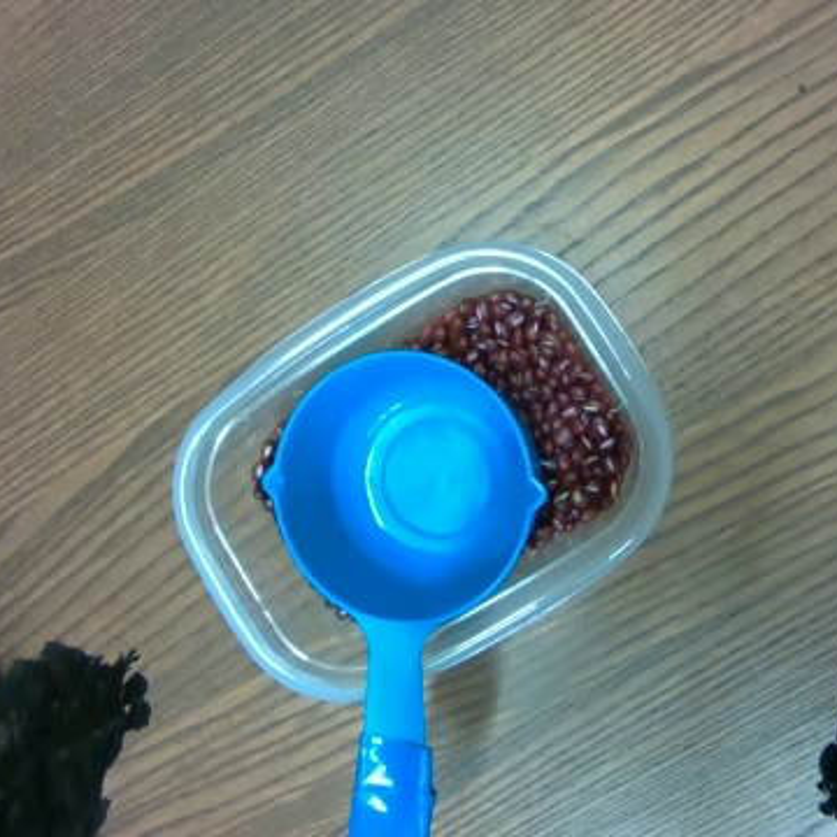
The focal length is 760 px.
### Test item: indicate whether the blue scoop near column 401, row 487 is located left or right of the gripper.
Left

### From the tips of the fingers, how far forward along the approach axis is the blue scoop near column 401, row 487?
164 millimeters

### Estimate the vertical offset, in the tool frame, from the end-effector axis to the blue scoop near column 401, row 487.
65 millimeters down

